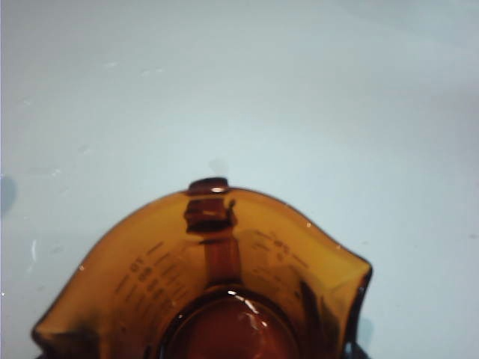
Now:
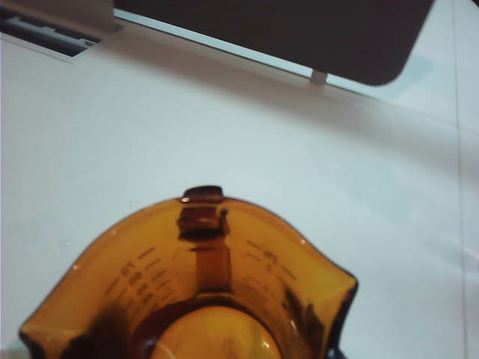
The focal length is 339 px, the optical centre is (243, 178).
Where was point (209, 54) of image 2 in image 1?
out of view
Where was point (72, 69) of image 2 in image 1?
out of view
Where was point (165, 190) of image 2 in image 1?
[144, 53]
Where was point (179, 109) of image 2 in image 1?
out of view
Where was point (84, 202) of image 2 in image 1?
[49, 72]
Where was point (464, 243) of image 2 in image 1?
out of view
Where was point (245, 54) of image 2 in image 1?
out of view
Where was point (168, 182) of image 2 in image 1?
[149, 46]
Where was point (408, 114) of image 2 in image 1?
out of view
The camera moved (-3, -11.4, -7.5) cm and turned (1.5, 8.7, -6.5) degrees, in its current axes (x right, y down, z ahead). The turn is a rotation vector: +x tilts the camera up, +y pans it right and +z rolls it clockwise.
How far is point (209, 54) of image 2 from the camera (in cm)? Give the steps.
In image 1: out of view, so can't triangulate
Depth: about 52.6 cm
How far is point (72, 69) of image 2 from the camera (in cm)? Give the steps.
In image 1: out of view, so can't triangulate
Depth: about 45.6 cm
